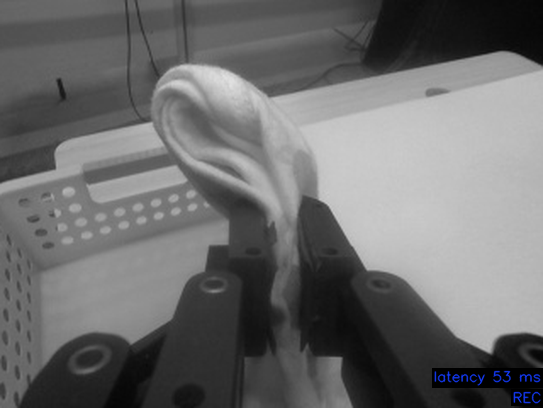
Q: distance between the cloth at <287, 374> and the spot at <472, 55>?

Around 150.0 cm

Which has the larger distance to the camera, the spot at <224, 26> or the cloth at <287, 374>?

The spot at <224, 26>

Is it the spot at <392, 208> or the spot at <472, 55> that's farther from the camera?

The spot at <472, 55>

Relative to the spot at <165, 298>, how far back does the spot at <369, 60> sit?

Around 141.9 cm

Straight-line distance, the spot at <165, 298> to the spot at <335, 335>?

Around 22.6 cm

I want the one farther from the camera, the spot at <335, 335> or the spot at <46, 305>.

The spot at <46, 305>

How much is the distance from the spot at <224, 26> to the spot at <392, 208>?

Around 131.1 cm

